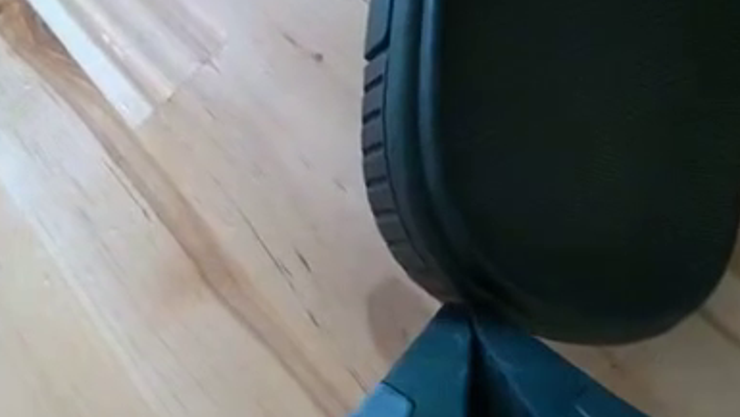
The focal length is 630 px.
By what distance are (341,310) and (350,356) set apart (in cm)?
1.2

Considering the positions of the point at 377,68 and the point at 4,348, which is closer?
the point at 377,68

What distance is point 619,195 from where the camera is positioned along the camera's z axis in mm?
123

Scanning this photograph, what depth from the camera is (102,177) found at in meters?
0.200

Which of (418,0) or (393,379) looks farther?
(418,0)

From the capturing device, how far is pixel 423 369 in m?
0.077

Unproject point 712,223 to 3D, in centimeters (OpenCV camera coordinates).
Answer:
(7.7, 0.3, 13.3)

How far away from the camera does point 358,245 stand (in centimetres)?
16.9

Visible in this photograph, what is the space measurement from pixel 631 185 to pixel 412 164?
1.96 inches

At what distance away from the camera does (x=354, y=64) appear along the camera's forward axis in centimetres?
18.5

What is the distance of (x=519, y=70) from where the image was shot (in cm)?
11.5

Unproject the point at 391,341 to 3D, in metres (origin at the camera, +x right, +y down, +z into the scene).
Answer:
(0.006, 0.034, 0.159)

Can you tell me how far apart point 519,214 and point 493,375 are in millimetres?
39

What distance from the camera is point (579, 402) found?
0.067 meters

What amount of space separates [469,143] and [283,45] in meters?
0.103

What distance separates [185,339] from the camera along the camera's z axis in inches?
6.93

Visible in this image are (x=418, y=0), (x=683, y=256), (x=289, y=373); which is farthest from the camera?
(x=289, y=373)

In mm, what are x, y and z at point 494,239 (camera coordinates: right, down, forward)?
(22, 5, 109)

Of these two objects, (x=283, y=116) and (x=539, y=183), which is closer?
(x=539, y=183)

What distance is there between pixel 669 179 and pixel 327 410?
99 millimetres

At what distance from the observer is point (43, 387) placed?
18.5 centimetres

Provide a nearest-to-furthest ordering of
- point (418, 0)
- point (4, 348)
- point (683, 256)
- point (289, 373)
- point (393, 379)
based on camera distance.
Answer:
point (393, 379) → point (418, 0) → point (683, 256) → point (289, 373) → point (4, 348)

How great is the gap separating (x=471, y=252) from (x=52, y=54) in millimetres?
181
